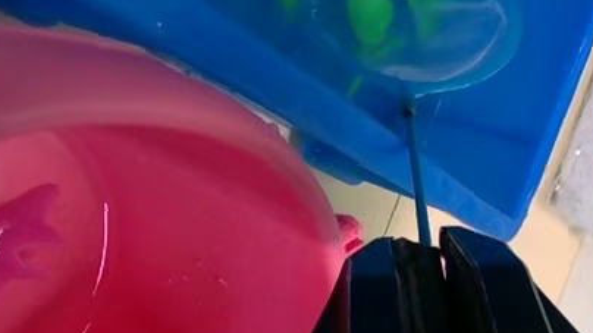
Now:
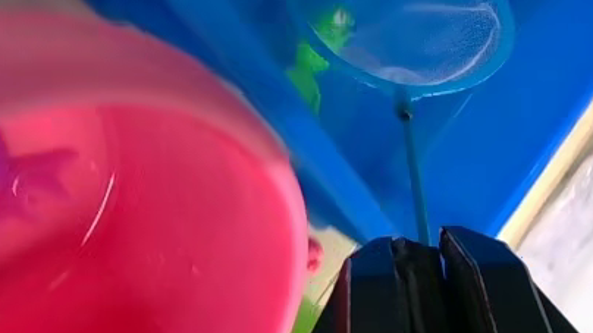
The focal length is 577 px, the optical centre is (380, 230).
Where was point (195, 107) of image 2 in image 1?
moved
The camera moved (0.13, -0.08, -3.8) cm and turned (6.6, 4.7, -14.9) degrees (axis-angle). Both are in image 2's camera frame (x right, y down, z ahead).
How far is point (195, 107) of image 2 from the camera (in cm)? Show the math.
Match in image 1: it moved, so can't triangulate
Depth ≈ 9.4 cm
